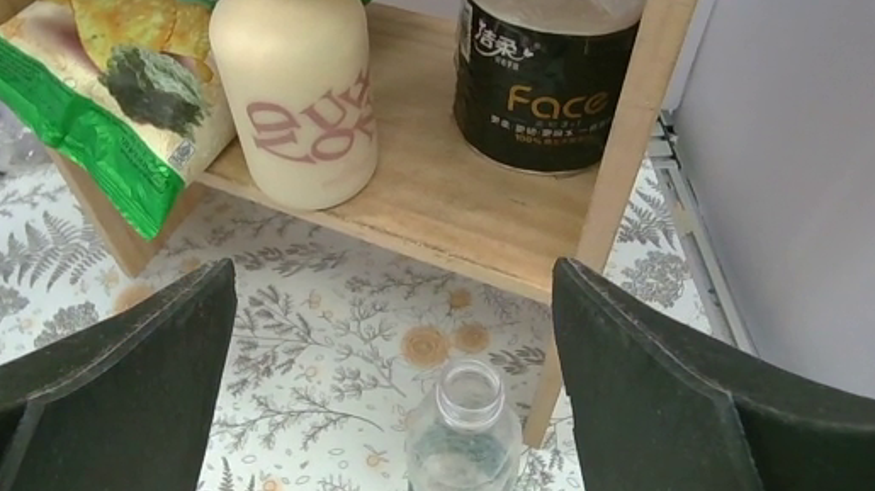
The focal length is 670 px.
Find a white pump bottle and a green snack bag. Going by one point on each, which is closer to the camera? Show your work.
White pump bottle: pixel (289, 24), depth ≈ 30.2 cm
Green snack bag: pixel (101, 67), depth ≈ 37.8 cm
Depths: 30.2 < 37.8
Answer: white pump bottle
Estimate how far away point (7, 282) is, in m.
0.62
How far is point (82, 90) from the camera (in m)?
0.38
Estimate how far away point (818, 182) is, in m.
0.50
